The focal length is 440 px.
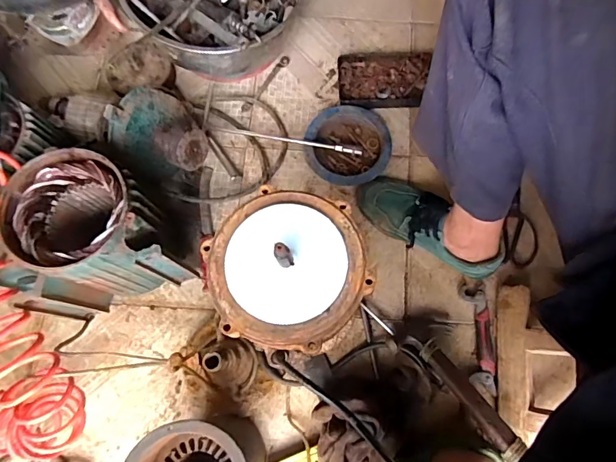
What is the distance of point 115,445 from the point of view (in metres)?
0.69

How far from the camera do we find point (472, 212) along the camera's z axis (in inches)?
22.68

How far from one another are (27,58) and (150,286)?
0.55 meters

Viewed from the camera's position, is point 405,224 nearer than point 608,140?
No

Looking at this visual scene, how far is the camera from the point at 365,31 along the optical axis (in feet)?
2.94

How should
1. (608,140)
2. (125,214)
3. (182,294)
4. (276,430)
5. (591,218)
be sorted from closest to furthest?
(608,140) < (591,218) < (125,214) < (276,430) < (182,294)

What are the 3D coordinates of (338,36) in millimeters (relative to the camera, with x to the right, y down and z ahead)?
(65, -393, 898)

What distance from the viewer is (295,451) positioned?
65.3cm

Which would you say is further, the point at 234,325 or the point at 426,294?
the point at 426,294

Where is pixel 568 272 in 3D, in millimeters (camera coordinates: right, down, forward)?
(272, 43, 433)

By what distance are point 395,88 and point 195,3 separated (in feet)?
1.25

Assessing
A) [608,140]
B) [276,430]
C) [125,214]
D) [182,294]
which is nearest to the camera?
[608,140]

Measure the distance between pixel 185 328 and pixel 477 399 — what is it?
1.548ft

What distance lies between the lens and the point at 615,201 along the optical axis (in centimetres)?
37.2

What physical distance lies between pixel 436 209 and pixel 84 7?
0.73 m

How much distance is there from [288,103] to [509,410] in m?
0.66

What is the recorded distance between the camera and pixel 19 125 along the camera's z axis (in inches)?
28.03

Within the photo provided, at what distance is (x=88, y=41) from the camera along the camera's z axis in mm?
882

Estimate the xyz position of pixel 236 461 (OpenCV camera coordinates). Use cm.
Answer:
(-8.2, 26.9, 50.7)

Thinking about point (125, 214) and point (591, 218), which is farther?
point (125, 214)

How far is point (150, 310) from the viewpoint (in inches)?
29.68

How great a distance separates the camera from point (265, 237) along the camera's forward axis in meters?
0.42

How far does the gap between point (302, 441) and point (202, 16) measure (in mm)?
724
